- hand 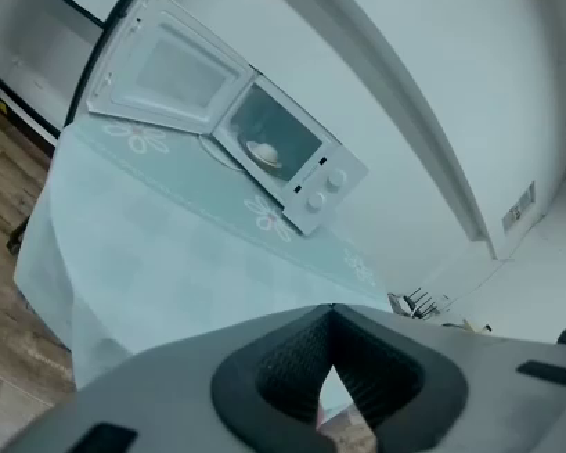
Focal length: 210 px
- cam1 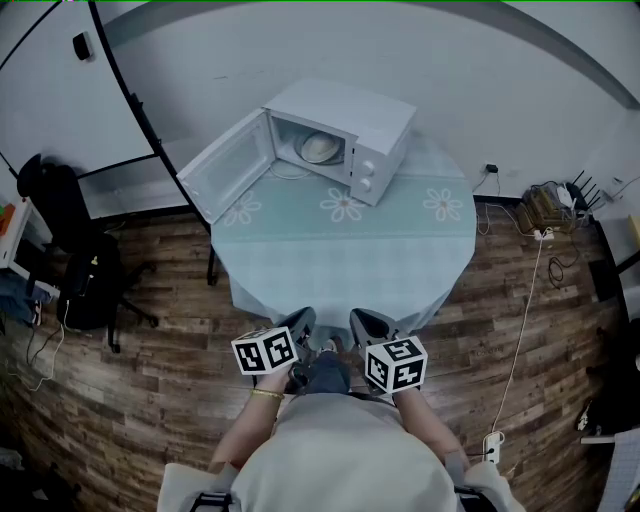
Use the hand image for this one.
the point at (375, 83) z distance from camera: 83.6 cm
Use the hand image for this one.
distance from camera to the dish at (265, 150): 60.2 cm
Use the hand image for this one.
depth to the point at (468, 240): 167.5 cm
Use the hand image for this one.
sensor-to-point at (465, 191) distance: 122.6 cm
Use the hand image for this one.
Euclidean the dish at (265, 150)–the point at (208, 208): 28.3 cm
